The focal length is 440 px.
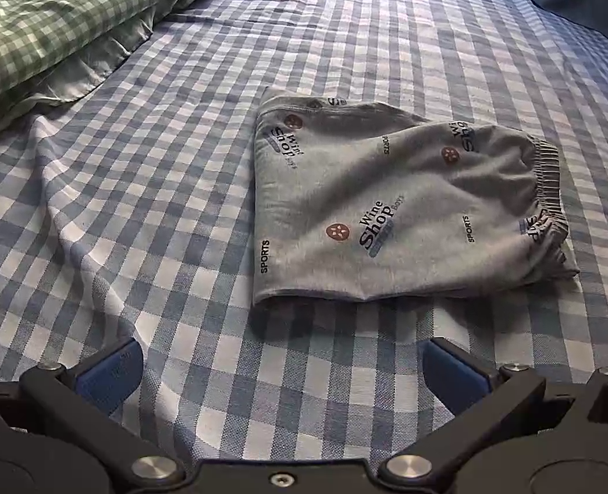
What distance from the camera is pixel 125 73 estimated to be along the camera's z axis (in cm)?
48.3

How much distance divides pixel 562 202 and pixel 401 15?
0.43 m

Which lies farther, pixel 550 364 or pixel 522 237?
pixel 522 237

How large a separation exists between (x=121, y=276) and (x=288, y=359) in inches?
5.59

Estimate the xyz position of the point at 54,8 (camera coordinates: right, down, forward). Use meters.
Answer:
(-0.300, -0.290, 0.408)

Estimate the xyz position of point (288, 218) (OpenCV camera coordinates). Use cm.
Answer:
(-1.1, -2.1, 32.3)

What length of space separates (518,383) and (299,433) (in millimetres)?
193

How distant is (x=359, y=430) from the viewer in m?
0.26

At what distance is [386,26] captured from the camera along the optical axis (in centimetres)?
61.3

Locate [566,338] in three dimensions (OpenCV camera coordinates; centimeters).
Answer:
(21.7, 7.6, 30.8)

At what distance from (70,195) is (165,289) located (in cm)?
14.2

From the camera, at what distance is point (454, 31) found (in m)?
0.63

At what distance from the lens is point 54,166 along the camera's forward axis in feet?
1.20

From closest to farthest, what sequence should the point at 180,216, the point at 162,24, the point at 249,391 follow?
the point at 249,391 → the point at 180,216 → the point at 162,24

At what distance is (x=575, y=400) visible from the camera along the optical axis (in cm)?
7.8

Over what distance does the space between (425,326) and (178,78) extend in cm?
40.0

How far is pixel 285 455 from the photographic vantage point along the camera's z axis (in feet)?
0.80

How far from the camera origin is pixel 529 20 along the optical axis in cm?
73.8

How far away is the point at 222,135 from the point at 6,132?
0.26 metres

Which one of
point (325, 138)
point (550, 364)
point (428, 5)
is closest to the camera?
point (550, 364)

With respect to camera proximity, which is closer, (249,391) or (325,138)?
(249,391)

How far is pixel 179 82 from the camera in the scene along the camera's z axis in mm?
479

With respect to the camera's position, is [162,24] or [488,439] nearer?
[488,439]
